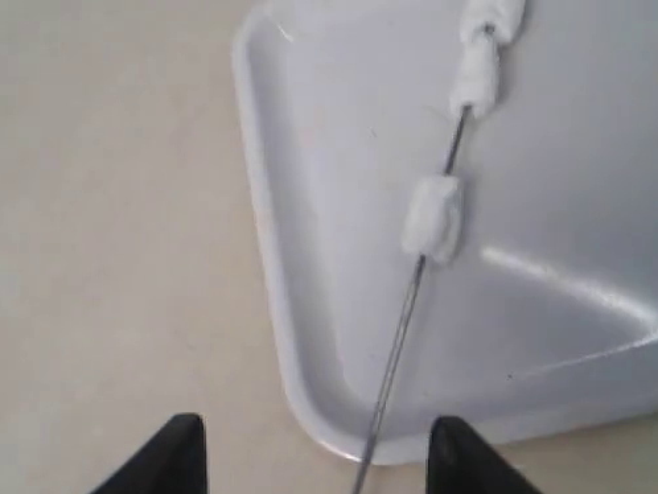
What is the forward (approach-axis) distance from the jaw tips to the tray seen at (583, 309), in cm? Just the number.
8.5
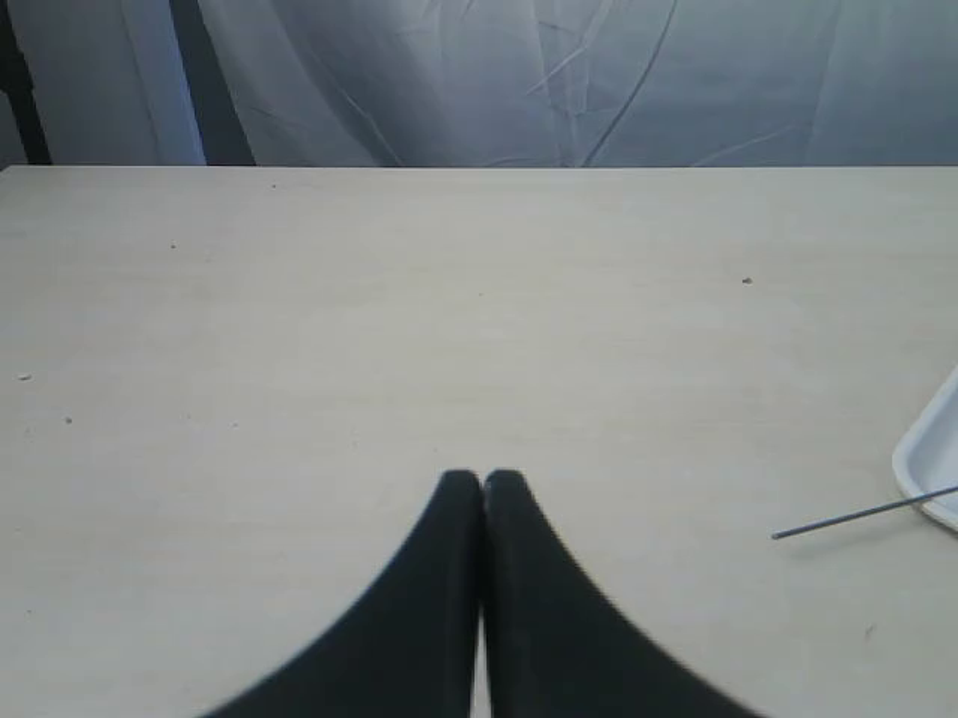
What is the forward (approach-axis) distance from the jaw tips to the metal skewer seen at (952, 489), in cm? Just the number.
18.8
